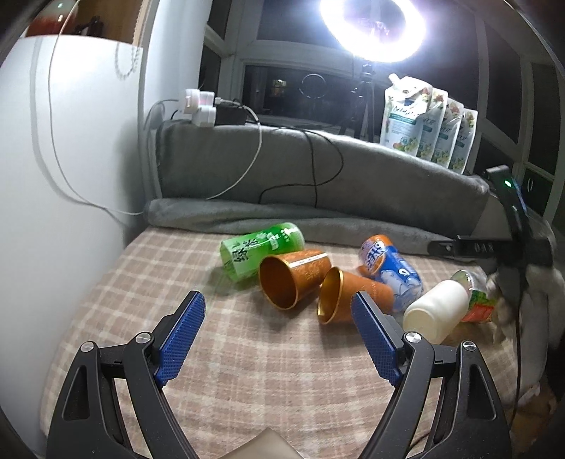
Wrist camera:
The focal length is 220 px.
How far is the spot at [114, 287] to the checked cloth at [247, 371]? 8.8 in
Checking: how far is the checked cloth at [247, 371] from my camera right now? 7.4 in
Could you estimate how far the spot at [283, 126] is from the camera? 14.7 in
Now determine: the spot at [263, 70] or the spot at [336, 241], which is farther from the camera? the spot at [263, 70]
